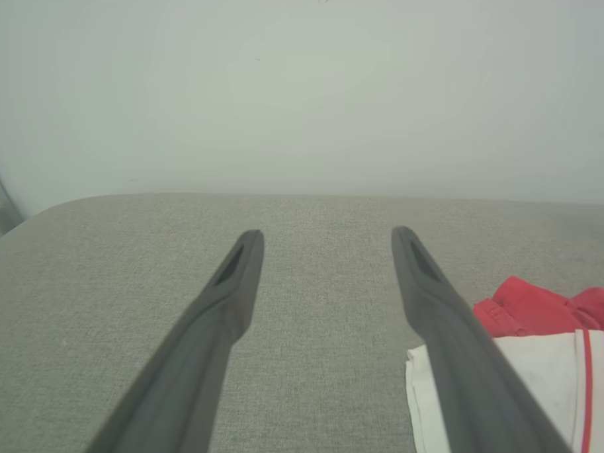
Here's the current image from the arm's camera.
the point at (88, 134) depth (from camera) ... 0.636 m
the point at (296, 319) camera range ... 0.276 m
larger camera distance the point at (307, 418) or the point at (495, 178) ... the point at (495, 178)
